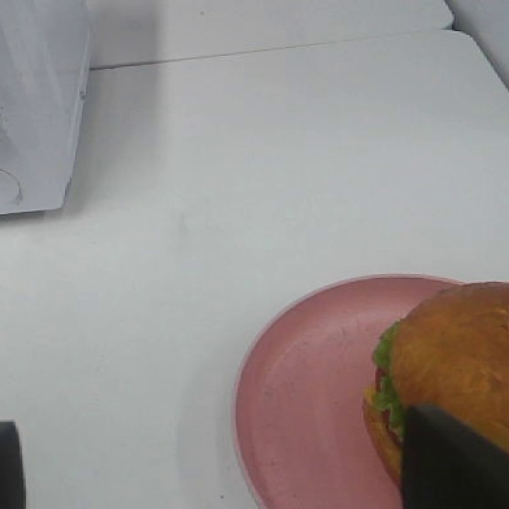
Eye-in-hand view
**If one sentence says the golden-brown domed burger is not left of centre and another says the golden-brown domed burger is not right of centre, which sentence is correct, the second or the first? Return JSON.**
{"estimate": "the first"}

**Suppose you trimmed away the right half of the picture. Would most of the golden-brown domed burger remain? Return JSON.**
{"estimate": "no"}

